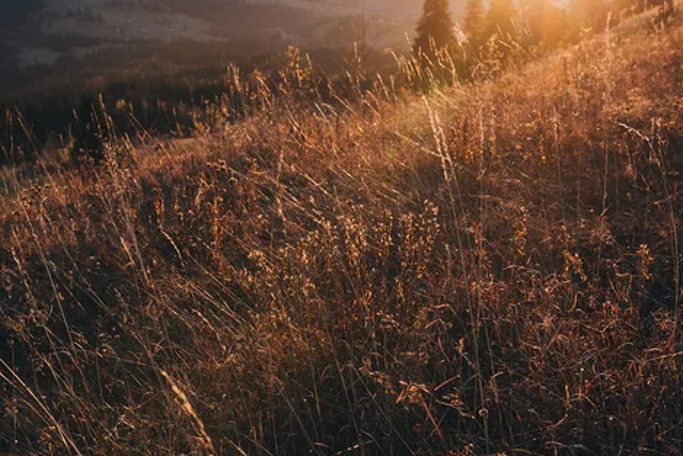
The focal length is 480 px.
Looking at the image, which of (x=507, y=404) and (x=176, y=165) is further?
(x=176, y=165)

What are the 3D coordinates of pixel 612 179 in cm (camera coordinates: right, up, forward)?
(172, 30, 302)

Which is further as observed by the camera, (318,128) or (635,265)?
(318,128)

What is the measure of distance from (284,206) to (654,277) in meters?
2.49

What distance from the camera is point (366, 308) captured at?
1.89m

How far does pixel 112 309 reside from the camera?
2.94 m

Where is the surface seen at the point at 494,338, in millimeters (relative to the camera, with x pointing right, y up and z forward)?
(657, -475, 2049)

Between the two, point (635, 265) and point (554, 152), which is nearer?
point (635, 265)

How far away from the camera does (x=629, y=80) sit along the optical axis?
176 inches

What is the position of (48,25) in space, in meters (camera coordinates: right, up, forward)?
(-41.71, 28.84, 67.76)

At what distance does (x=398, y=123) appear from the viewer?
5007 millimetres

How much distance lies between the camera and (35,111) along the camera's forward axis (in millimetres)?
15962

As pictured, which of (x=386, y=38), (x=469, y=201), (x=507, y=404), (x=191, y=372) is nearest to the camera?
(x=507, y=404)

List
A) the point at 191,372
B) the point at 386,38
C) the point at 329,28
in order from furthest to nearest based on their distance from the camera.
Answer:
1. the point at 329,28
2. the point at 386,38
3. the point at 191,372

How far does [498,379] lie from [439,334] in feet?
0.90

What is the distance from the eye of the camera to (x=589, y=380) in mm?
1658

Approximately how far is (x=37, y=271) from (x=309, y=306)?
2651mm

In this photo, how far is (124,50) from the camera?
48.2 metres

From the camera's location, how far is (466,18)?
78.7 ft

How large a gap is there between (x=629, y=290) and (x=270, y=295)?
158cm

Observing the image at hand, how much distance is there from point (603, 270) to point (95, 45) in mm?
64099

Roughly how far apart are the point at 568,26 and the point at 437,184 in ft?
58.8

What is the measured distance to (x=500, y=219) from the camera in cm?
278
